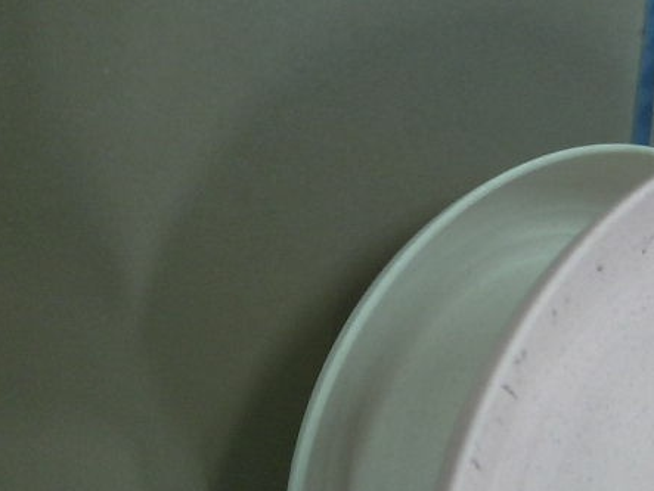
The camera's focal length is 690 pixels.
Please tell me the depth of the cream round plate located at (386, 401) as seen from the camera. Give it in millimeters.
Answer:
214
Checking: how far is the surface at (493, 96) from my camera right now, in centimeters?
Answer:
23
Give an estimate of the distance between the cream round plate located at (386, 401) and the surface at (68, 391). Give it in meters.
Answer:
0.09
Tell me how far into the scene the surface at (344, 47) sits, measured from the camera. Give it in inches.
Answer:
8
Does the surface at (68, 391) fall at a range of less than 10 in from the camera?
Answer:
Yes.
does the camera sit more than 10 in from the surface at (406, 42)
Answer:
No.
